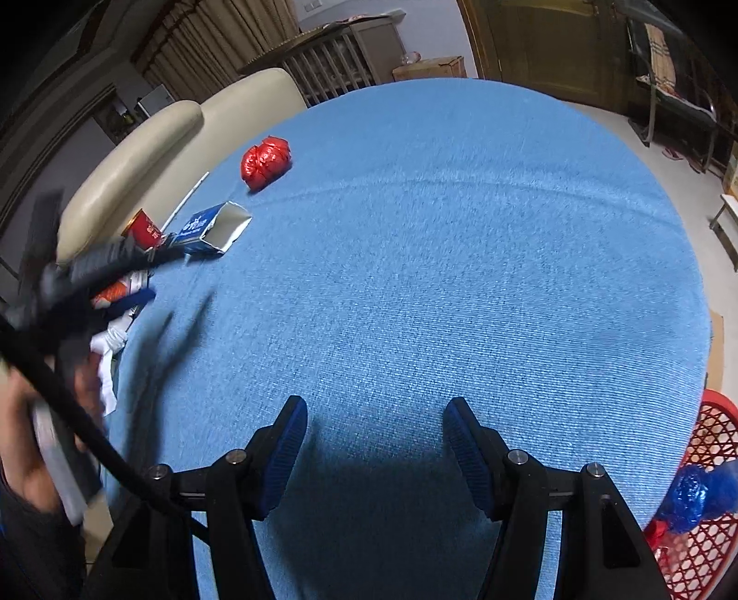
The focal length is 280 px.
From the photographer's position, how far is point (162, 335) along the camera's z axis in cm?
25.9

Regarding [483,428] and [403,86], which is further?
[403,86]

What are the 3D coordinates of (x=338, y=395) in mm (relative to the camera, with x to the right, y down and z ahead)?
(-19, 39, 153)

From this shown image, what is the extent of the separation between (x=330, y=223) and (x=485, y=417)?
19.2cm

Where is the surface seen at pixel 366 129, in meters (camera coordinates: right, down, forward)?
(-0.008, -0.268, 0.322)

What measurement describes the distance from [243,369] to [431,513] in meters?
0.153

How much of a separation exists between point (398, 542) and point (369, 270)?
0.163m

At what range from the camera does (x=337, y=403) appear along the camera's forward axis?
0.493 ft

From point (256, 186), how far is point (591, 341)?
1.280ft

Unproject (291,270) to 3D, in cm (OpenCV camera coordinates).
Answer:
(-6.5, -4.4, 21.8)

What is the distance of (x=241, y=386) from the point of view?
181 mm

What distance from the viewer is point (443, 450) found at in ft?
0.395

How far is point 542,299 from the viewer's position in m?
0.136

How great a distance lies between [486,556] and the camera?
0.287 ft

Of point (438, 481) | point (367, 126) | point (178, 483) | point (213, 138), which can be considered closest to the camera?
point (178, 483)

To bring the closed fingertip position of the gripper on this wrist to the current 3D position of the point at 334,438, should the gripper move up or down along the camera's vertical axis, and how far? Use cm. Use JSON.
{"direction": "down", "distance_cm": 2.3}

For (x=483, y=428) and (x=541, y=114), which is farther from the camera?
(x=541, y=114)

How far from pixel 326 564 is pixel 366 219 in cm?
23.6

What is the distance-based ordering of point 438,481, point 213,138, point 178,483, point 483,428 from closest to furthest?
point 178,483
point 483,428
point 438,481
point 213,138

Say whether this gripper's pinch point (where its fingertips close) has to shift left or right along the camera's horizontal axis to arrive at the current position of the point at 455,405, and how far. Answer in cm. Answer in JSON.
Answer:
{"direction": "right", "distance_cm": 3.2}

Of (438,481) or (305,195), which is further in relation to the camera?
(305,195)

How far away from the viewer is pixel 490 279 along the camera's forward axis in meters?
0.153

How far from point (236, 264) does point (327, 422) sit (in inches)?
7.61

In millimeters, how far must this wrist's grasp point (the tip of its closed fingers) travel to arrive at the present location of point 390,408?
14

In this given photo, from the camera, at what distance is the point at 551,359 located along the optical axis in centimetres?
12.0

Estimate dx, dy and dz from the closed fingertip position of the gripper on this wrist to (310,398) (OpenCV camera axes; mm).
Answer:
(-37, 6, 28)

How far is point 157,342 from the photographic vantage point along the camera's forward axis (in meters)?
0.256
